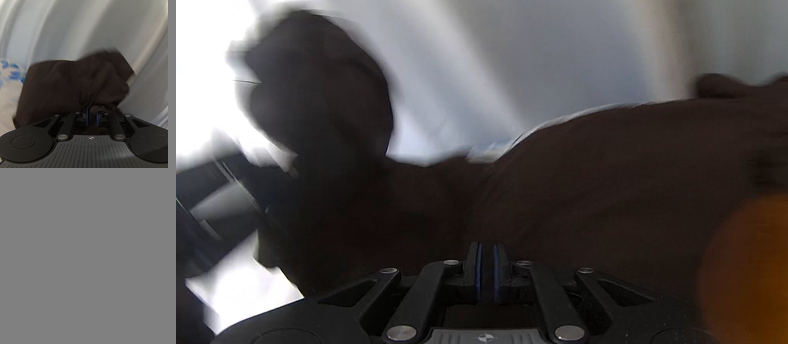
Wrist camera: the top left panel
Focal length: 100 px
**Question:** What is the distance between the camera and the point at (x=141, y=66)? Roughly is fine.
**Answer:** ~13 in

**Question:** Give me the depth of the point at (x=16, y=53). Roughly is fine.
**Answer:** ~15 in

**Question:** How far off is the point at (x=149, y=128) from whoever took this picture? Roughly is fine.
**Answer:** ~2 in

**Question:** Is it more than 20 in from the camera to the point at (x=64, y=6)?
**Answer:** no

